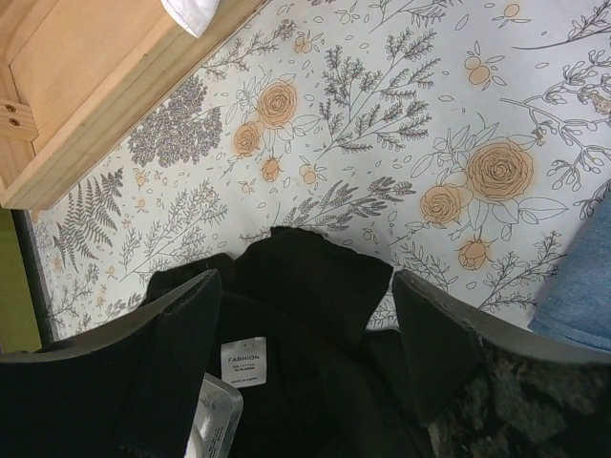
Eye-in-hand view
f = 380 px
Prompt: how far between the blue cloth at pixel (574, 312) and the label at pixel (242, 357)
Response: Approx. 21 centimetres.

Prompt: How wide does the hand have to open to take the label?
Response: Approx. 3 centimetres.

Prompt: From where this photo was taken, how far away is the label?
Response: Approx. 26 centimetres.

